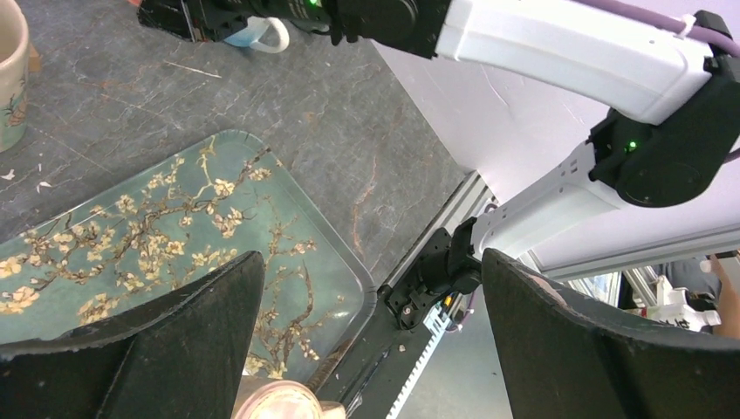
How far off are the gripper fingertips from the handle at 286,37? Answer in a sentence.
The handle at 286,37 sits 0.448 meters from the gripper's fingertips.

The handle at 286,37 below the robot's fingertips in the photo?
No.

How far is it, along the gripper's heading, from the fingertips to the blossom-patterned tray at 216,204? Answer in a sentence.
Moving straight along its axis, the tool tip reaches the level of the blossom-patterned tray at 216,204 after 0.206 meters.

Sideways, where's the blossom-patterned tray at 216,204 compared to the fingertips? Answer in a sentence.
The sideways correction needed to align the end effector with the blossom-patterned tray at 216,204 is 0.183 meters to the left.

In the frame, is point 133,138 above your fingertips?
Yes.

